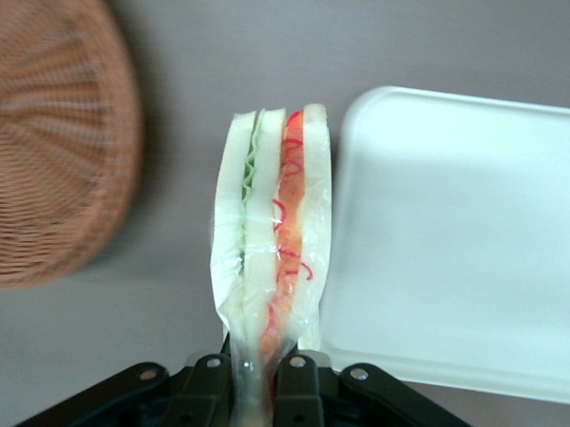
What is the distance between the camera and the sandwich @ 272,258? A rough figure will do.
Around 14 centimeters

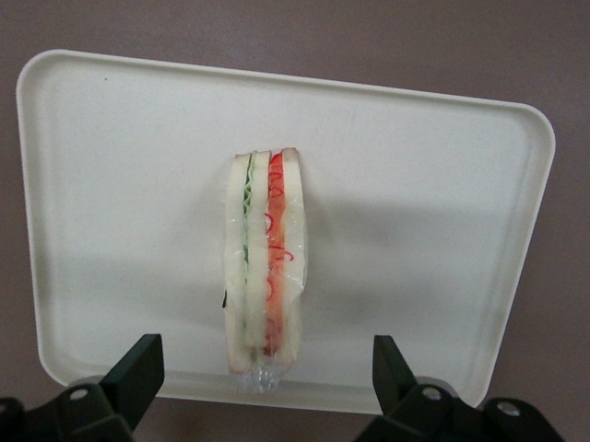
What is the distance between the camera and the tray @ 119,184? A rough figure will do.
Around 26 centimeters

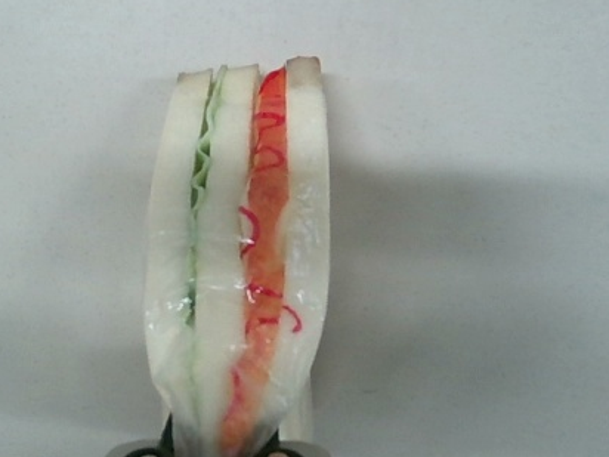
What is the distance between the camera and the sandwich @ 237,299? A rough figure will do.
Around 13 centimeters

